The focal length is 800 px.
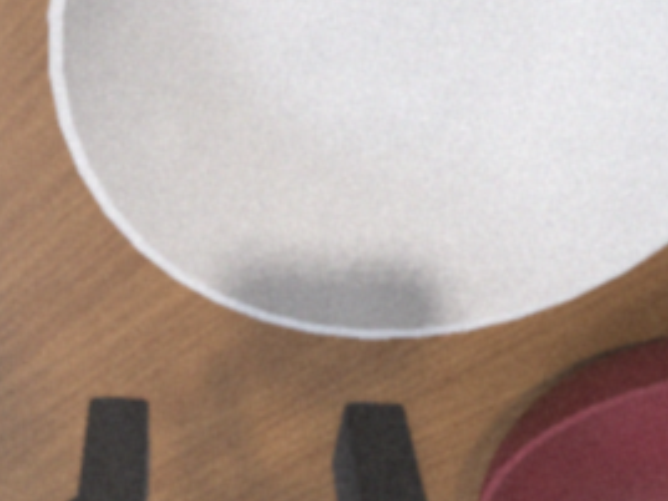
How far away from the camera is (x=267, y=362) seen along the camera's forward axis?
0.311 metres

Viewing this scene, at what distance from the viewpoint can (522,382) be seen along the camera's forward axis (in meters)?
0.328

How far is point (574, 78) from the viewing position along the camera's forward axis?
0.764 feet

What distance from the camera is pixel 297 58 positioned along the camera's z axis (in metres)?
0.223

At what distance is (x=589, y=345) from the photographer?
317 mm

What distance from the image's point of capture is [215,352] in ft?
1.001

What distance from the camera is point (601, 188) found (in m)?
0.239

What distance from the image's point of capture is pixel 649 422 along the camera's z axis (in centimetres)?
34.2
